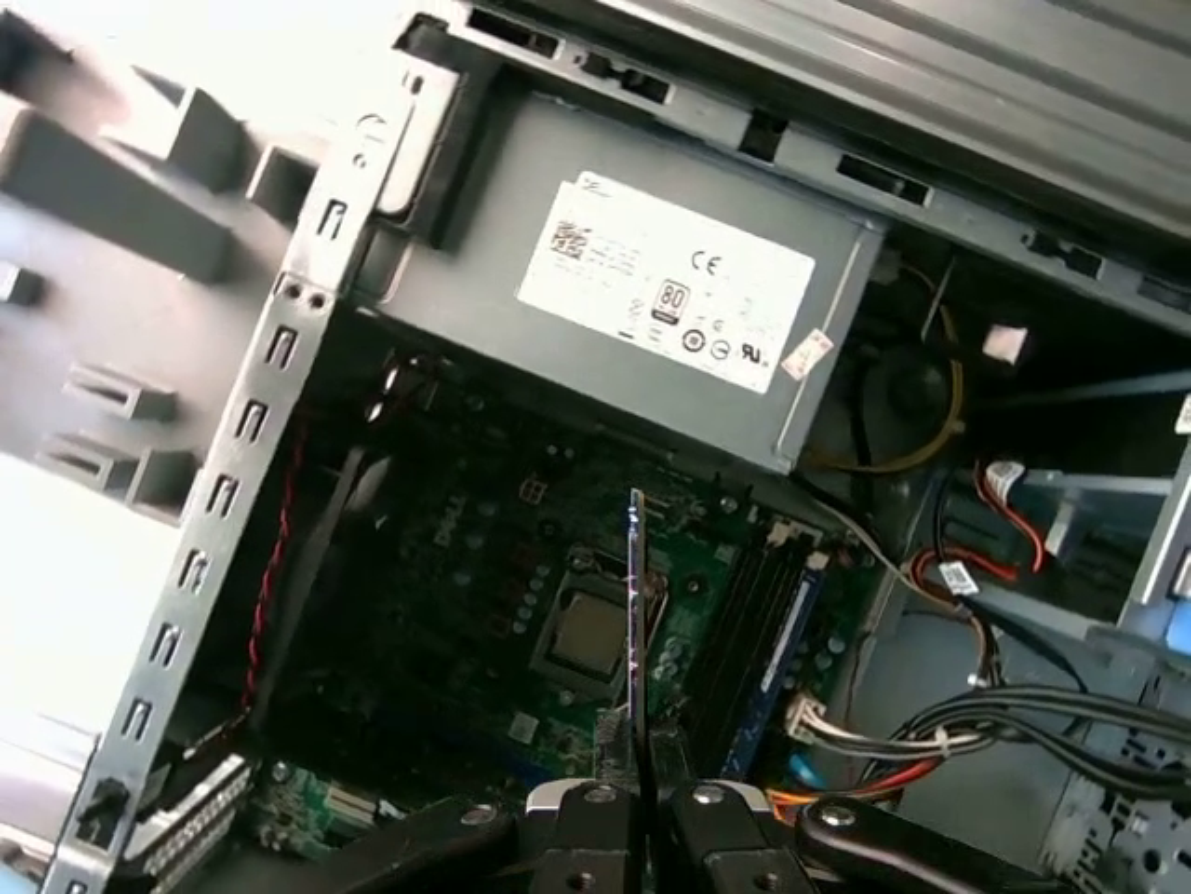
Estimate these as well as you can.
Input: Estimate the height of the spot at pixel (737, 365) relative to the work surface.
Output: 151 millimeters
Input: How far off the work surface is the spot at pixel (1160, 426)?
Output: 129 millimeters
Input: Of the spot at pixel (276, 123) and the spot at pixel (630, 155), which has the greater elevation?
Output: the spot at pixel (630, 155)
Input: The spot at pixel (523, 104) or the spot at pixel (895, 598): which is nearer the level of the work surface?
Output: the spot at pixel (895, 598)
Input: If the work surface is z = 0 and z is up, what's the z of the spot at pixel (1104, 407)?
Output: 98 millimeters
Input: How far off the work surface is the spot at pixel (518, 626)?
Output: 18 millimeters
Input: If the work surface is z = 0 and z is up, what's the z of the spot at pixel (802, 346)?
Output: 151 millimeters
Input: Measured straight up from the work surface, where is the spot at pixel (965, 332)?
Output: 142 millimeters
